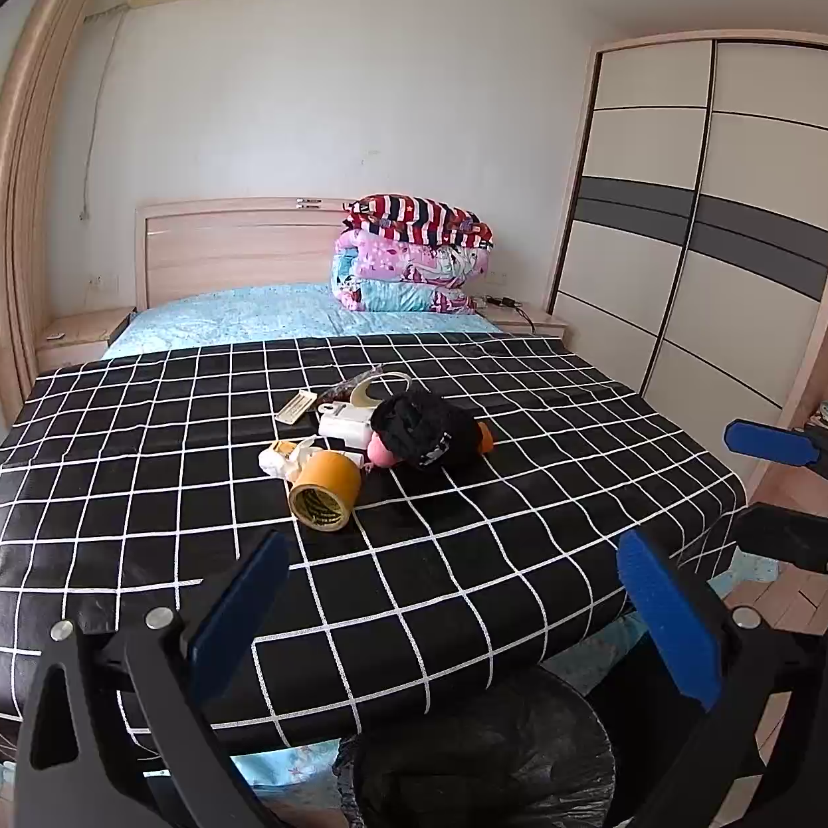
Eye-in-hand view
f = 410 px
The true width of the yellow tape roll located at x=324, y=493 is 4.4 centimeters.
In this photo, of the sliding wardrobe and the black checked sheet, the one closer to the camera is the black checked sheet.
